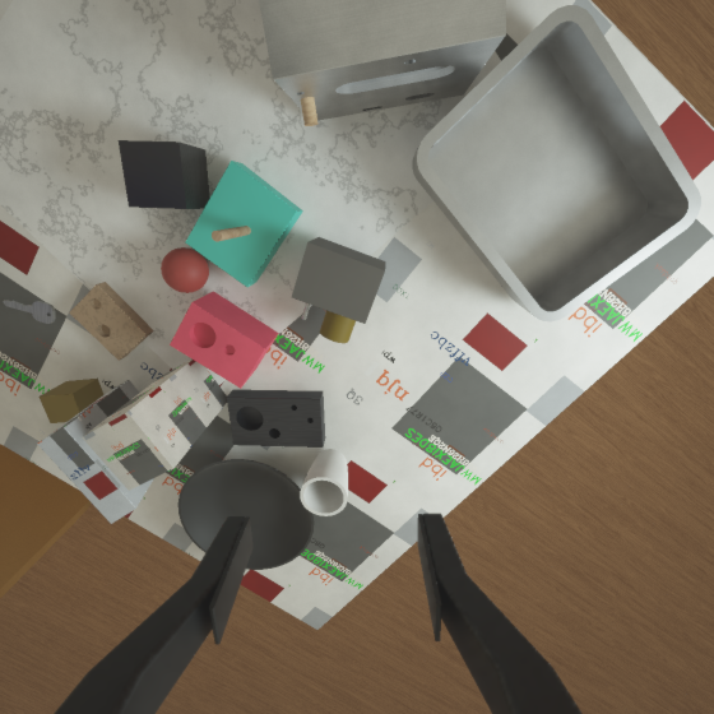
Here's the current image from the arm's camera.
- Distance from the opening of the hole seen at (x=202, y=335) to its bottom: 0.9 cm
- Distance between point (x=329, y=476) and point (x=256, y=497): 13.9 cm
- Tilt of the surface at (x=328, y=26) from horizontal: 0 degrees
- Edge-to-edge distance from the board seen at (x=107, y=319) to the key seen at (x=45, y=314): 2.7 cm
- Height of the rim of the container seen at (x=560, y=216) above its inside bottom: 5.2 cm
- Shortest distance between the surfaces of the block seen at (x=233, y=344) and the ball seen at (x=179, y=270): 0.8 cm
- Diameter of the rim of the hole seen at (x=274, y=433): 1.3 cm
